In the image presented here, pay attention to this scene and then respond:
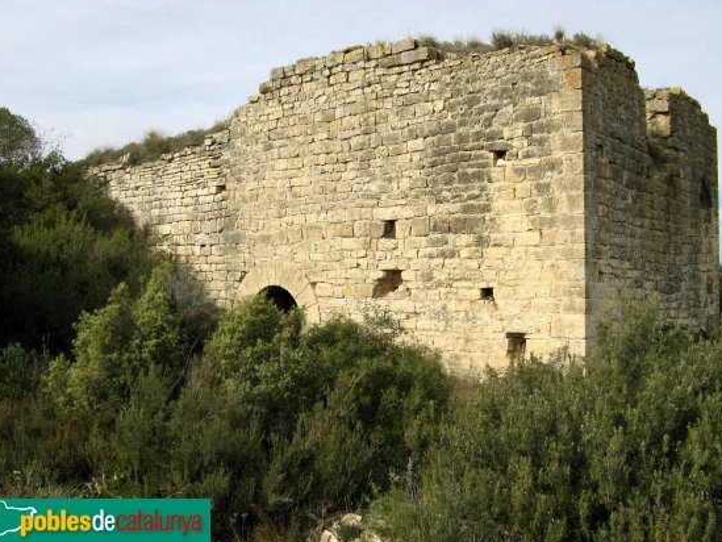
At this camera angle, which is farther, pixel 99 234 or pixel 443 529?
pixel 99 234

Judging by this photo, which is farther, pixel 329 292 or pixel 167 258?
pixel 167 258

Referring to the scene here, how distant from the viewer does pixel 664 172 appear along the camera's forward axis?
911 cm

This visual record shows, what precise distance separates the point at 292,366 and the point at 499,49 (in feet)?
13.8

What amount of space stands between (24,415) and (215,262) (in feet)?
14.3

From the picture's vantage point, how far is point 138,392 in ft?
23.4

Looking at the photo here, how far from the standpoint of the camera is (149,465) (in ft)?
20.5

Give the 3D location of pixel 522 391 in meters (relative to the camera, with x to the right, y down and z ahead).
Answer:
(1.40, 1.04, 6.56)

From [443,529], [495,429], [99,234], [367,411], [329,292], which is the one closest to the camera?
[443,529]

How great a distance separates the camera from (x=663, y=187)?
29.7 feet

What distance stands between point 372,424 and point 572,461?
7.62 ft

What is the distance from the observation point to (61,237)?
11.5 m

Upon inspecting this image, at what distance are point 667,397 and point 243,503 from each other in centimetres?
339

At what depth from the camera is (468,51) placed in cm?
870

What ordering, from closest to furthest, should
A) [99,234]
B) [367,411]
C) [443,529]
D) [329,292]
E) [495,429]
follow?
1. [443,529]
2. [495,429]
3. [367,411]
4. [329,292]
5. [99,234]

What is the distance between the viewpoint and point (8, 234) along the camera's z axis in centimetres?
996

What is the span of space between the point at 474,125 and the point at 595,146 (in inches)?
52.4

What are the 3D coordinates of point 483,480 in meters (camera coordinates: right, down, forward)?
(0.87, 1.49, 5.39)

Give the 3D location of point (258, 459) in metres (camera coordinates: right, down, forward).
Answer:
(-0.88, 1.62, 6.53)

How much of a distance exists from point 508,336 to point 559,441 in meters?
2.38

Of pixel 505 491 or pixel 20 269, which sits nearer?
pixel 505 491

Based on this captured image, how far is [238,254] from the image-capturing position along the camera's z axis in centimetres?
1079

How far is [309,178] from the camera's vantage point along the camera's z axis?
32.5 feet
